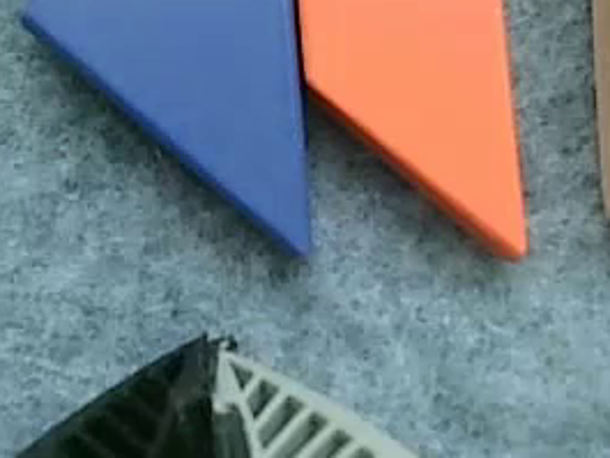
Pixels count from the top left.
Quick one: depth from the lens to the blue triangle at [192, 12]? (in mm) About 127 millimetres.
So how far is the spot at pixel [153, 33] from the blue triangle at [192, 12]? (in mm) Just about 5 millimetres.
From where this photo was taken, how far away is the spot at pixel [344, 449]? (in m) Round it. Depth: 0.10 metres.
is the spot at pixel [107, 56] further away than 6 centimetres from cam Yep.
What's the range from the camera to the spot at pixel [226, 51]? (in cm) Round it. Depth: 13 centimetres.
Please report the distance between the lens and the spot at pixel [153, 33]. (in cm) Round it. Its depth is about 13 centimetres.
